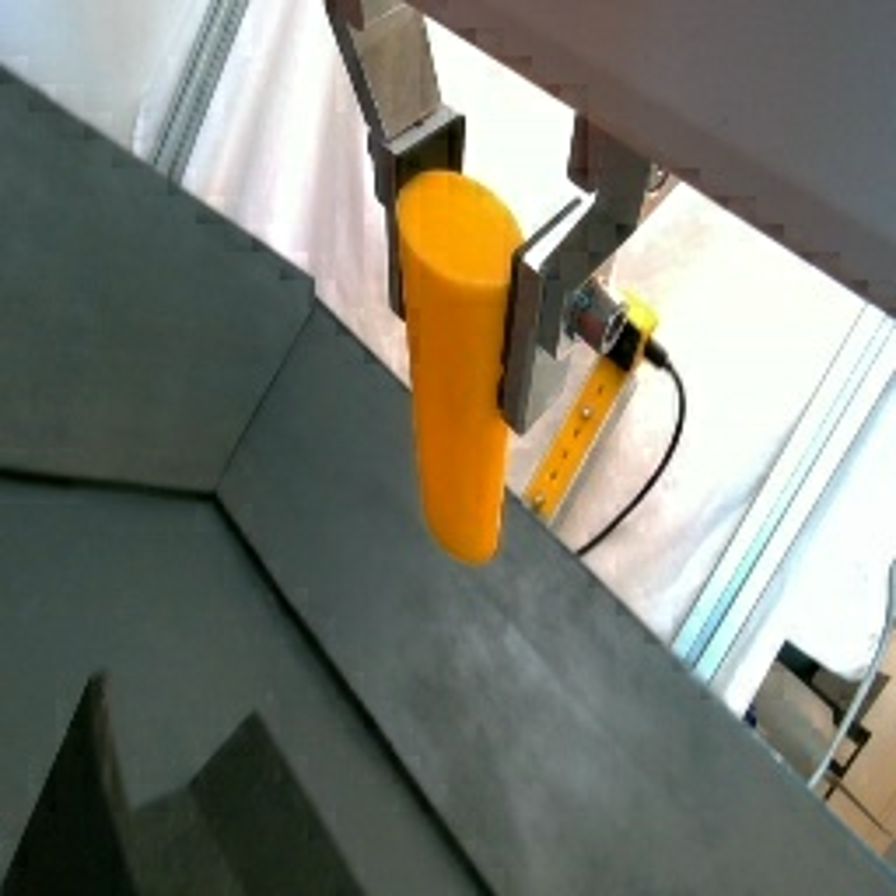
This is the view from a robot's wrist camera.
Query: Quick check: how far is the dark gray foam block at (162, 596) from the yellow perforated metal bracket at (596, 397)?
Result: Approximately 40.0 cm.
